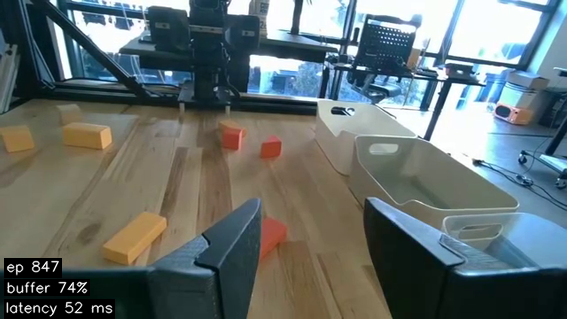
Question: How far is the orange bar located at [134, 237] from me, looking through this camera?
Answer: Close to 28.9 cm.

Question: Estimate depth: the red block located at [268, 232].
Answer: It's 32.5 cm away.

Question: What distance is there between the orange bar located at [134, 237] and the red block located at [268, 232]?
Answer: Straight line: 13.9 cm.

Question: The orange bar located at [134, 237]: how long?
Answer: I'd say 6.4 cm.

